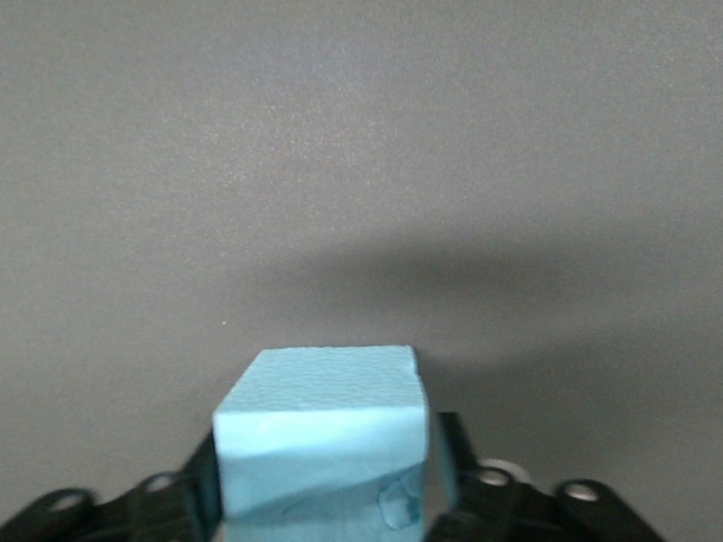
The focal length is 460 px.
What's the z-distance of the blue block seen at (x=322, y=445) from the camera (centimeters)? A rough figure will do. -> 12
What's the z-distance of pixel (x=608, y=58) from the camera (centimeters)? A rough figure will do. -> 16
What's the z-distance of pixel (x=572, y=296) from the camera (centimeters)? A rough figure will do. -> 17
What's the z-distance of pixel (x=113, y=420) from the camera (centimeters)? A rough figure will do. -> 18
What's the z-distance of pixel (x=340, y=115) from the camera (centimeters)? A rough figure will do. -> 16
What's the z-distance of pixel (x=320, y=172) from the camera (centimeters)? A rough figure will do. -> 16
